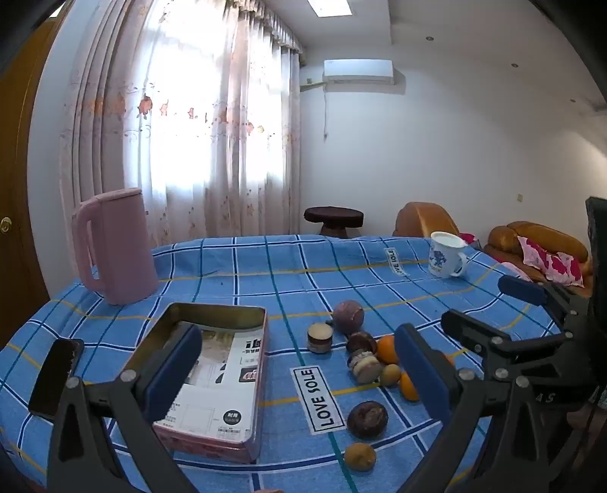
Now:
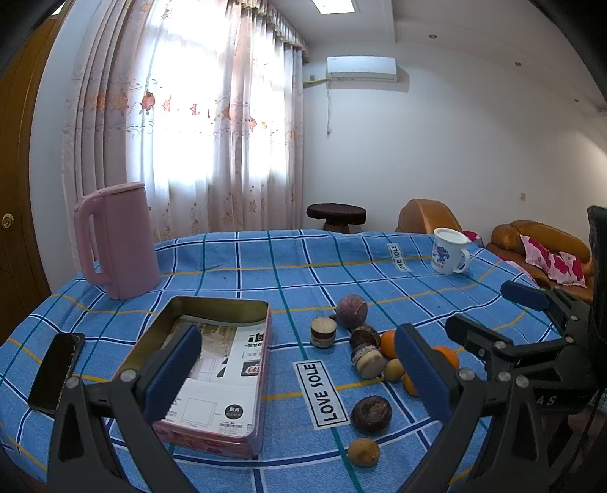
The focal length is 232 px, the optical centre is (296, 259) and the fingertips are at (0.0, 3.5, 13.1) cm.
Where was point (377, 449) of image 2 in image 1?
[373, 454]
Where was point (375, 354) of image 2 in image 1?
[371, 360]
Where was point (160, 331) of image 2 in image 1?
[159, 337]
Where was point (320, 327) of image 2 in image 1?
[316, 333]
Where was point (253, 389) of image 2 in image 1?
[251, 395]
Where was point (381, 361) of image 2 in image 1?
[377, 366]
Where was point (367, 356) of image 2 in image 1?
[363, 362]
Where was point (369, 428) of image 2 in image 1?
[365, 433]
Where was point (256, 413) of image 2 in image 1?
[254, 419]
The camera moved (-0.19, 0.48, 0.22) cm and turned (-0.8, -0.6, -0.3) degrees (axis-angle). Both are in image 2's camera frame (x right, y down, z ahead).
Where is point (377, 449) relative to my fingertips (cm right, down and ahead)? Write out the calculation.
Match in image 1: (373, 454)
Lens distortion: too large to triangulate
Estimated depth ≈ 13.4 cm
Right of the camera ≈ 6.6 cm
Down from the camera ≈ 15.7 cm
Offset = (right, down, depth) − fingertips = (6.6, 15.7, 13.4) − (0.0, 3.5, 13.1) = (6.6, 12.2, 0.3) cm
Would closing now pinch that exact spot? no
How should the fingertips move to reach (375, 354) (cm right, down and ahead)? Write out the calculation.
Match in image 1: (371, 360)
Lens distortion: too large to triangulate
Estimated depth ≈ 23.6 cm
Right of the camera ≈ 8.8 cm
Down from the camera ≈ 10.8 cm
Offset = (right, down, depth) − fingertips = (8.8, 10.8, 23.6) − (0.0, 3.5, 13.1) = (8.8, 7.3, 10.5) cm
Would closing now pinch that exact spot? no
